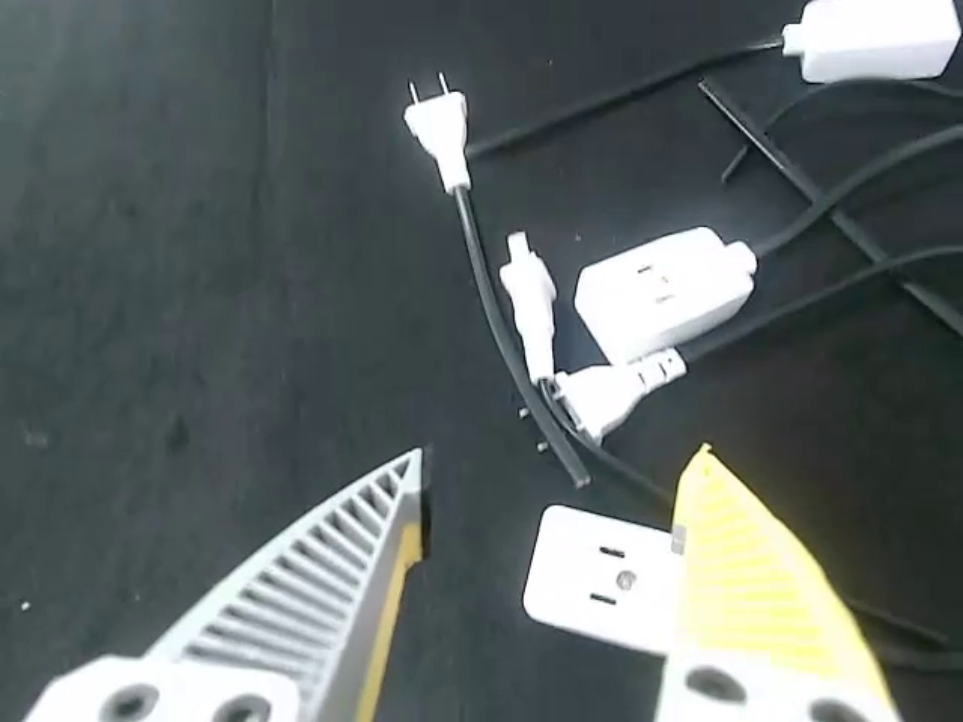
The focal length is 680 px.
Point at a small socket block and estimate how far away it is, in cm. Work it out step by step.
Pixel: (602, 578)
Endpoints: (592, 637), (621, 521)
Apparent size = √((621 - 592)² + (637 - 521)²) = 120 px
Actual size ≈ 2.9 cm
Depth = focal length · actual size / apparent size = 680 · 2.9 / 120 = 16.4 cm
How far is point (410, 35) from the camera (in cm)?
29.0
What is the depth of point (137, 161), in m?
0.274
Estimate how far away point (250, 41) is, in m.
0.300
